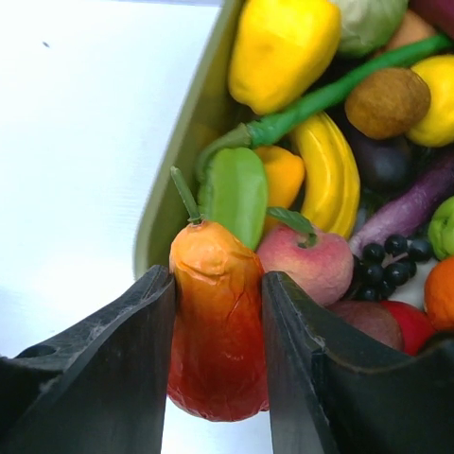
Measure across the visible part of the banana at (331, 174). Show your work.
Actual span ≈ 4.3 cm
Edge pixels: (305, 179), (358, 171)
Span in the image = √((358 - 305)² + (179 - 171)²) = 54 px
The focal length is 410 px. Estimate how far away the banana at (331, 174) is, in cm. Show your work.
Depth = focal length × actual span / span in the image = 410 × 4.3 / 54 = 32.6 cm
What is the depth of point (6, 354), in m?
0.393
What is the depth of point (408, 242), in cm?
33.9
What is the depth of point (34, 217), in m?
0.430
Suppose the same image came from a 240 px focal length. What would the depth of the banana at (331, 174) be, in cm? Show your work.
Depth = focal length × actual span / span in the image = 240 × 4.3 / 54 = 19.1 cm
